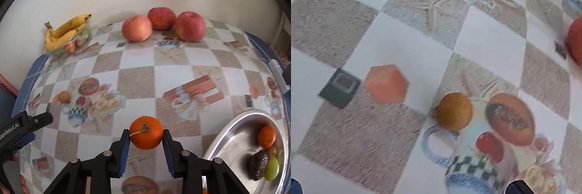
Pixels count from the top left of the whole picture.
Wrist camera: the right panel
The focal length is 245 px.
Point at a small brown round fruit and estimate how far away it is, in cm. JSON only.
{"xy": [454, 111], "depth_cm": 15.3}
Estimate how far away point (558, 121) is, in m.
0.20
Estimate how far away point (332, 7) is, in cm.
18.0
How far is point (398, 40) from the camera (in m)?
0.18
